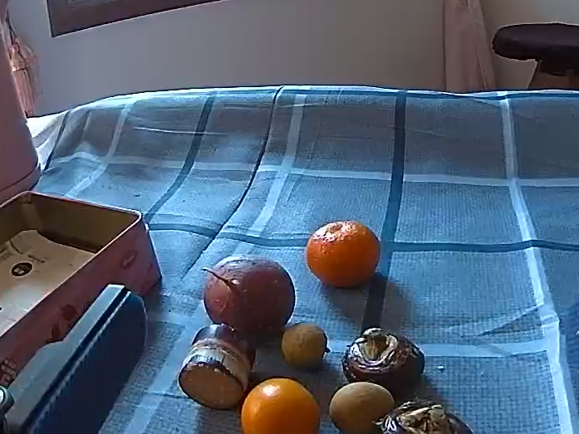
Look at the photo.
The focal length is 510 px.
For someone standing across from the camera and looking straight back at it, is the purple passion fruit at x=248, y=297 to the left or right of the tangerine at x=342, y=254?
right
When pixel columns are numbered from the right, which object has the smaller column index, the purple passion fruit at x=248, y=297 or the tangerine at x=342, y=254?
the tangerine
